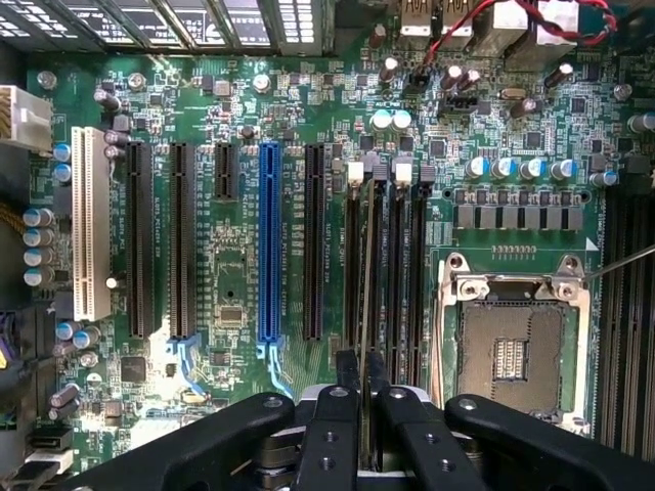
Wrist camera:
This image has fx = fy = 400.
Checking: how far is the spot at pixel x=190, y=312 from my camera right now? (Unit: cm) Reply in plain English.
I'd estimate 18.6 cm.
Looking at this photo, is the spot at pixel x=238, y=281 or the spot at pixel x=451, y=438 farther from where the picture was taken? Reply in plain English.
The spot at pixel x=238, y=281 is further away.
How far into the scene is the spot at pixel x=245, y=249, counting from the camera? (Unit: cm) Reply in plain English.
The depth is 19.0 cm.
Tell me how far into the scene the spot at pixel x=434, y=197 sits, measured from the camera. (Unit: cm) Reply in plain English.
Roughly 19.0 cm.
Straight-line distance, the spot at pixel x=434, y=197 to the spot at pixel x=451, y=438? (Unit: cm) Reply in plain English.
Estimated: 12.5 cm.
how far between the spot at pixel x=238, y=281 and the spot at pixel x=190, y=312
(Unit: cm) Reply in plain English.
Just about 2.6 cm.
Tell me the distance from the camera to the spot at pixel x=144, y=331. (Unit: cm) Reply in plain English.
It's 18.2 cm away.
